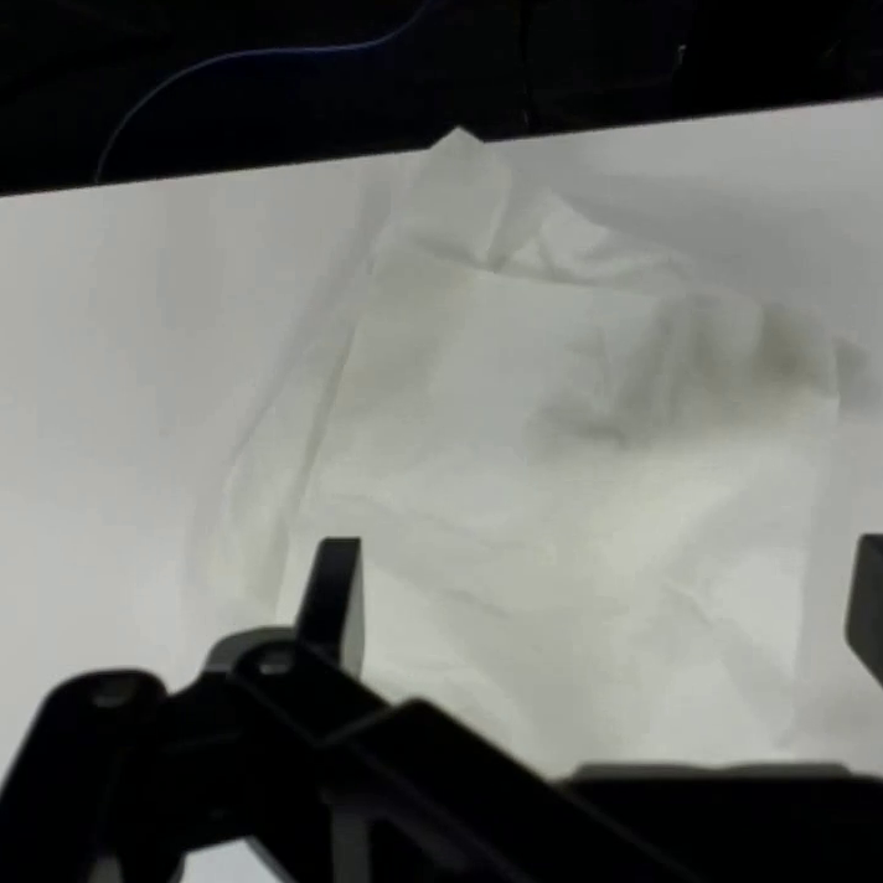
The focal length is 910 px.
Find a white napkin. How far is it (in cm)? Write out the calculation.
Pixel: (552, 419)
Edge pixels: (309, 350), (799, 615)
Size in pixels = √((799 - 309)² + (615 - 350)²) = 557 px
Physical size ≈ 13.0 cm
Distance = focal length · physical size / size in pixels = 910 · 13.0 / 557 = 21.2 cm
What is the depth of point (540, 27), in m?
1.059
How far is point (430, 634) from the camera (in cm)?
21.5
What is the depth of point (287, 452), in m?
0.222
